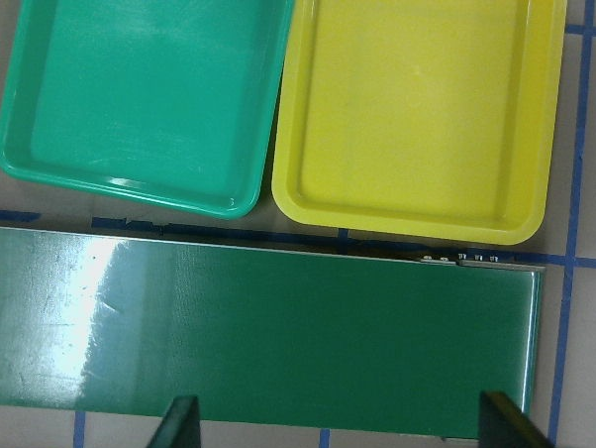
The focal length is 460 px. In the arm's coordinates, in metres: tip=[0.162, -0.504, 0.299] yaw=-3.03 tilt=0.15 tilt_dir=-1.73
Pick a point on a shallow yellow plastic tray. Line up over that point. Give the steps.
Shallow yellow plastic tray: at (417, 118)
Spot straight below the gripper: (306, 316)
Gap right in the picture ≈ 0.117 m
Gap up in the picture ≈ 0.186 m
Picture right, in the arm's axes = (cos(yaw), sin(yaw)) = (cos(-3.03), sin(-3.03)) = (-0.994, -0.111)
Picture up, in the arm's axes = (-sin(yaw), cos(yaw)) = (0.111, -0.994)
Move = gap right × picture right + gap up × picture up = 0.117 × (-0.994, -0.111) + 0.186 × (0.111, -0.994) = (-0.096, -0.198) m
New position = tip + move = (0.162, -0.504) + (-0.096, -0.198) = (0.066, -0.702) m
Distance to move = √((-0.096)² + (-0.198)²) = 0.220 m
Lined up before moving (within 0.02 m)? 0.220 ≥ 0.02, so no
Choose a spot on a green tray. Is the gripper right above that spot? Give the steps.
Green tray: at (138, 99)
Spot straight below the gripper: (306, 316)
Gap right in the picture ≈ -0.156 m
Gap up in the picture ≈ 0.208 m
Picture right, in the arm's axes = (cos(yaw), sin(yaw)) = (cos(-3.03), sin(-3.03)) = (-0.994, -0.111)
Picture up, in the arm's axes = (-sin(yaw), cos(yaw)) = (0.111, -0.994)
Move = gap right × picture right + gap up × picture up = -0.156 × (-0.994, -0.111) + 0.208 × (0.111, -0.994) = (0.178, -0.189) m
New position = tip + move = (0.162, -0.504) + (0.178, -0.189) = (0.340, -0.693) m
Distance to move = √(0.178² + (-0.189)²) = 0.260 m
Lined up (within 0.02 m)? 0.260 ≥ 0.02, so no
